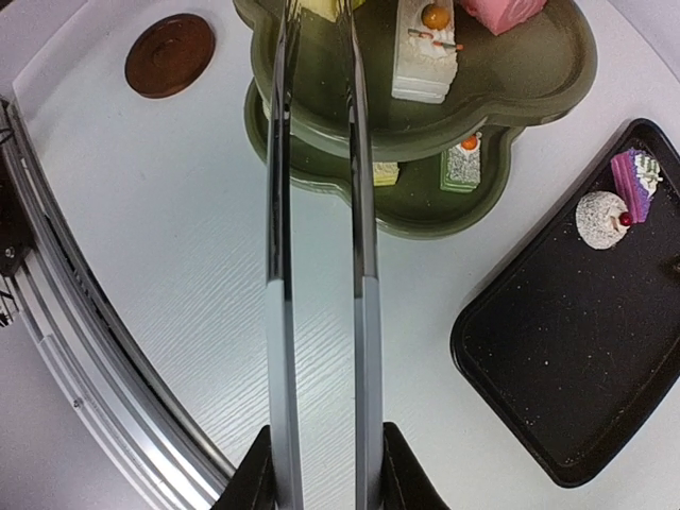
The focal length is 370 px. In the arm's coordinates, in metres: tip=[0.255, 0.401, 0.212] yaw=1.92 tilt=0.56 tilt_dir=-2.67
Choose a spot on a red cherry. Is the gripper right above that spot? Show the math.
Red cherry: at (627, 220)
Where the gripper would land: (349, 340)
Error right in the picture ≈ 0.255 m
Error up in the picture ≈ 0.095 m
Picture right, in the arm's axes = (cos(yaw), sin(yaw)) = (cos(1.92), sin(1.92)) = (-0.342, 0.940)
Picture up, in the arm's axes = (-sin(yaw), cos(yaw)) = (-0.940, -0.342)
Move = error right · picture right + error up · picture up = 0.255 · (-0.342, 0.940) + 0.095 · (-0.940, -0.342) = (-0.177, 0.207) m
Goal = tip + move = (0.255, 0.401) + (-0.177, 0.207) = (0.078, 0.608) m
Distance to move = √((-0.177)² + 0.207²) = 0.272 m
Lined up (within 0.02 m)? 0.272 ≥ 0.02, so no
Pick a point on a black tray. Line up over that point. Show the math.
Black tray: at (567, 345)
Where the gripper would land: (349, 340)
Error right in the picture ≈ 0.209 m
Error up in the picture ≈ -0.017 m
Picture right, in the arm's axes = (cos(yaw), sin(yaw)) = (cos(1.92), sin(1.92)) = (-0.342, 0.940)
Picture up, in the arm's axes = (-sin(yaw), cos(yaw)) = (-0.940, -0.342)
Move = error right · picture right + error up · picture up = 0.209 · (-0.342, 0.940) + (-0.017) · (-0.940, -0.342) = (-0.055, 0.202) m
Goal = tip + move = (0.255, 0.401) + (-0.055, 0.202) = (0.200, 0.603) m
Distance to move = √((-0.055)² + 0.202²) = 0.209 m
Lined up before moving (within 0.02 m)? 0.209 ≥ 0.02, so no
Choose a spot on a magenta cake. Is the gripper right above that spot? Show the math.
Magenta cake: at (635, 170)
Where the gripper would land: (349, 340)
Error right in the picture ≈ 0.282 m
Error up in the picture ≈ 0.145 m
Picture right, in the arm's axes = (cos(yaw), sin(yaw)) = (cos(1.92), sin(1.92)) = (-0.342, 0.940)
Picture up, in the arm's axes = (-sin(yaw), cos(yaw)) = (-0.940, -0.342)
Move = error right · picture right + error up · picture up = 0.282 · (-0.342, 0.940) + 0.145 · (-0.940, -0.342) = (-0.233, 0.215) m
Goal = tip + move = (0.255, 0.401) + (-0.233, 0.215) = (0.022, 0.616) m
Distance to move = √((-0.233)² + 0.215²) = 0.317 m
Lined up (within 0.02 m)? 0.317 ≥ 0.02, so no
